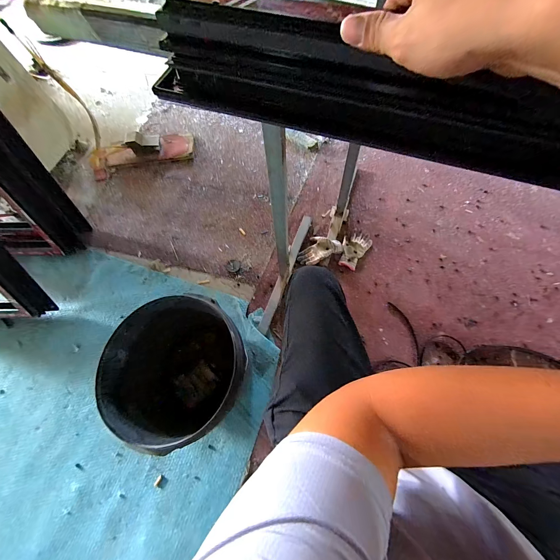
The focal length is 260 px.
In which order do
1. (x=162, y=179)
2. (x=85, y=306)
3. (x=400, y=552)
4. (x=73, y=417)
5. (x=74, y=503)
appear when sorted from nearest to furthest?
(x=400, y=552) < (x=74, y=503) < (x=73, y=417) < (x=85, y=306) < (x=162, y=179)

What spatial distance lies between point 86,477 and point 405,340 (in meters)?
1.295

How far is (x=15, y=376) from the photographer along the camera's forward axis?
3.477 feet

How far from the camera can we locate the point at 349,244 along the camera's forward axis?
3.961ft

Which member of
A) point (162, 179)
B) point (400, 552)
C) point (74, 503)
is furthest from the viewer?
point (162, 179)

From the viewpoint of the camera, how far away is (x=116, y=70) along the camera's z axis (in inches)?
70.81

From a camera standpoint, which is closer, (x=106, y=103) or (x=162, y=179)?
(x=162, y=179)

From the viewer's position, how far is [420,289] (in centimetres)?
112.4

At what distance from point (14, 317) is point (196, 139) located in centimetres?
122.5

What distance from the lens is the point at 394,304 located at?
110.9cm

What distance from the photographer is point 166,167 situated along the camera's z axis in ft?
4.814

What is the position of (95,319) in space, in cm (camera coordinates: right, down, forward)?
(-80.3, 17.3, 115.0)

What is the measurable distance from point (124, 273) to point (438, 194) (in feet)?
5.242

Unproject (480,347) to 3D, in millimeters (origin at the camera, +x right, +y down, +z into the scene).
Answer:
(785, 262, 1034)

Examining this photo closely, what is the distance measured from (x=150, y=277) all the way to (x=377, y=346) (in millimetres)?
1036

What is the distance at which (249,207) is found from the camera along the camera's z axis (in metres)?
1.333

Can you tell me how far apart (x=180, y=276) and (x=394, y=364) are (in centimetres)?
98.5

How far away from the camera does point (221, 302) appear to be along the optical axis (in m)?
1.121

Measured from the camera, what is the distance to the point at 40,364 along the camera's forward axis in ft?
3.526

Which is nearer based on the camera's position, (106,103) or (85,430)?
(85,430)

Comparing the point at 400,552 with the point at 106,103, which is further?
the point at 106,103

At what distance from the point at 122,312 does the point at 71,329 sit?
0.689 feet

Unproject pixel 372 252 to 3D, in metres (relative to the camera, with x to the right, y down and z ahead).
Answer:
(0.420, -0.123, 1.205)
